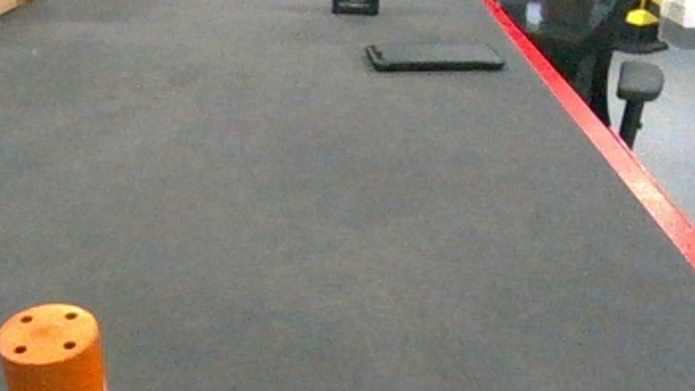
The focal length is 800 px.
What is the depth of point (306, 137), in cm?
79.4
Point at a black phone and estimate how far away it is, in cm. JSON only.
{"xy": [392, 58], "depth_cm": 99.7}
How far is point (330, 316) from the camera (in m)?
0.516
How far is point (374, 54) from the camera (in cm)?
101.2
